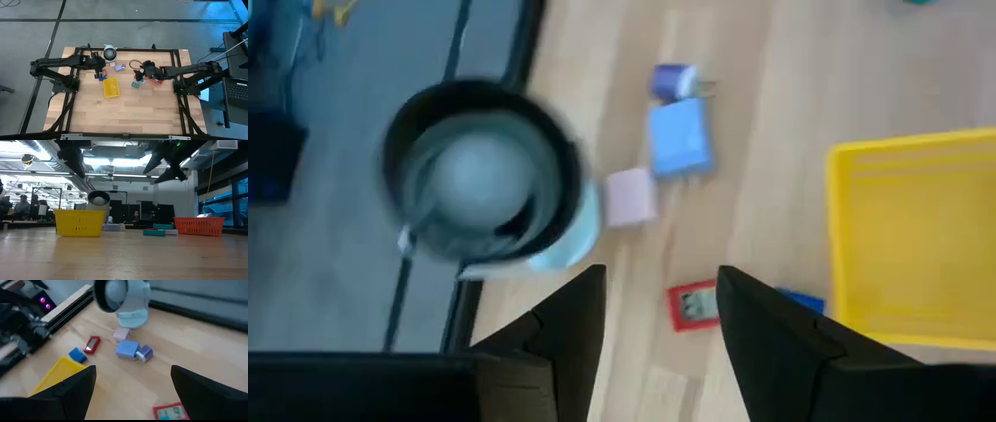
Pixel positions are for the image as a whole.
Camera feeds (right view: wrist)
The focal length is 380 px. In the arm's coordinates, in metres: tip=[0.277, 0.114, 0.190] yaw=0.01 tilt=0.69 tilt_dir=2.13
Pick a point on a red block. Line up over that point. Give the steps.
Red block: at (694, 306)
Going straight down, the gripper lands at: (744, 292)
Offset right in the picture ~ -0.037 m
Offset up in the picture ~ -0.010 m
Picture right, in the arm's axes = (cos(yaw), sin(yaw)) = (cos(0.01), sin(0.01)) = (1.000, 0.010)
Picture up, in the arm's axes = (-sin(yaw), cos(yaw)) = (-0.010, 1.000)
Move = offset right * picture right + offset up * picture up = -0.037 * (1.000, 0.010) + (-0.010) * (-0.010, 1.000) = (-0.037, -0.010) m
New position = tip + move = (0.277, 0.114) + (-0.037, -0.010) = (0.240, 0.104) m
Length of the move = sqrt((-0.037)**2 + (-0.010)**2) = 0.038 m
Already lined up (within 0.02 m)? 0.038 >= 0.02, so no
